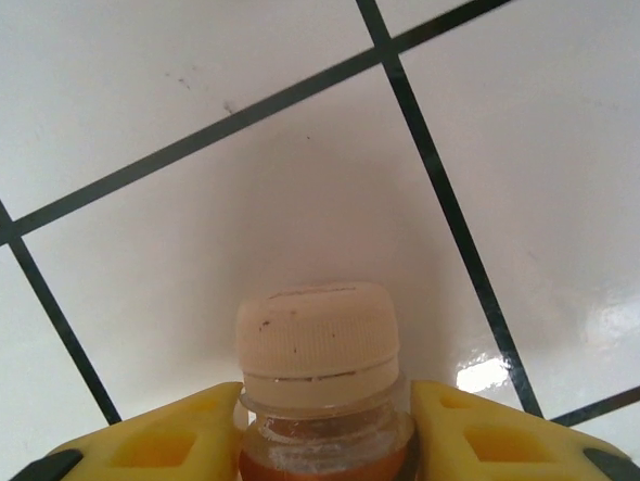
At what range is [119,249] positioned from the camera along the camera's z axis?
0.104 m

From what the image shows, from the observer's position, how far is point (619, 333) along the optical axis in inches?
4.06

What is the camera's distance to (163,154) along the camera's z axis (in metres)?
0.100

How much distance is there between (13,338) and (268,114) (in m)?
0.086

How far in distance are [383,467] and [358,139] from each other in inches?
2.65

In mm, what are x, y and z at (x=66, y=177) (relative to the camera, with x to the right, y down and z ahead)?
(-61, -15, 102)

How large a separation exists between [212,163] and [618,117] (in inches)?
3.67

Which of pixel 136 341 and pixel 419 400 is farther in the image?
pixel 136 341

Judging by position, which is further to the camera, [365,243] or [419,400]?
[365,243]

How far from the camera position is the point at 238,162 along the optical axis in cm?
10.0

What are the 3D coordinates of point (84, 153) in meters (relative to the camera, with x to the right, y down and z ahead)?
(-0.056, -0.020, 0.101)

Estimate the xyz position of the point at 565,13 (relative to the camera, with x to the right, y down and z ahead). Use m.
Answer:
(0.054, -0.049, 0.093)

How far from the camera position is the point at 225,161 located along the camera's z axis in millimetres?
100

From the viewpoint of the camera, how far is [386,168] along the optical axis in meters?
0.099

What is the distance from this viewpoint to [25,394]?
4.34 inches

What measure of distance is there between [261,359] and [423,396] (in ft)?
0.102

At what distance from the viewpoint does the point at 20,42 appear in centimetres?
9.8

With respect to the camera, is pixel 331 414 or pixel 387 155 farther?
pixel 387 155

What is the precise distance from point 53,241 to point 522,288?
0.114 metres

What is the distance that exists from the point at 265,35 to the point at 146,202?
4.7 centimetres

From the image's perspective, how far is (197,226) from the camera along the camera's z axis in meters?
0.103
